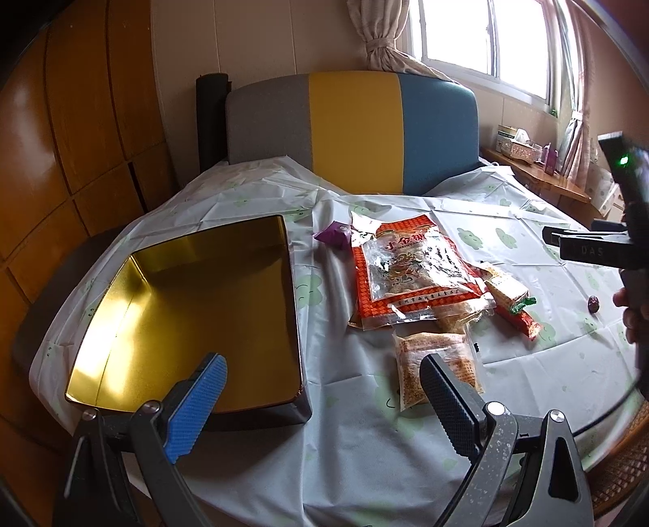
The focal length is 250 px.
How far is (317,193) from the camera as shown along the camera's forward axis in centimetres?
54.1

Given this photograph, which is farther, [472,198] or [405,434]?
[472,198]

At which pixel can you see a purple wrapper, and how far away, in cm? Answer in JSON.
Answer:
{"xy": [335, 234], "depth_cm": 34.4}

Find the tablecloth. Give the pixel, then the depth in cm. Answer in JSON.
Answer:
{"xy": [365, 454], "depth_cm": 16.0}

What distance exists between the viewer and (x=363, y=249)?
0.325 meters

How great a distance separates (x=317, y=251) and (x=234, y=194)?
328 mm

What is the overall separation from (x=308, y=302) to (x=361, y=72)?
0.999 m

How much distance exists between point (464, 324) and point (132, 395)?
14.51 inches

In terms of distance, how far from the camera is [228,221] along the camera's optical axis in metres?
0.457

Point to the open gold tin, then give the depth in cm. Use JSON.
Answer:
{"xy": [183, 308], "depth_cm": 29.3}

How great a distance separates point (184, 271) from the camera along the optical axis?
350mm

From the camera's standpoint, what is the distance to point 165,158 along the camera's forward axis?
1089 millimetres

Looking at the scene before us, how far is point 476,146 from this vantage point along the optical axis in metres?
0.817

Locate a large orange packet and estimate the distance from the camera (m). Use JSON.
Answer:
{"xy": [410, 271], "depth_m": 0.262}

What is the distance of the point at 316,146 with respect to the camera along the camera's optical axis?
0.894 meters

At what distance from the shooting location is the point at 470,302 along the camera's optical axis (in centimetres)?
23.2

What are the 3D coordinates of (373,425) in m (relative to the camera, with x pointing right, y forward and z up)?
(0.042, 0.176, -0.116)

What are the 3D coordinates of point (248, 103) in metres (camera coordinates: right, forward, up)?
(-0.311, 0.819, 0.753)

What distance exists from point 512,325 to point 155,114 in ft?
5.476

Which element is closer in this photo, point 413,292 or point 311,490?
point 311,490

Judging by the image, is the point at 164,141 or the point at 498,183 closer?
the point at 498,183
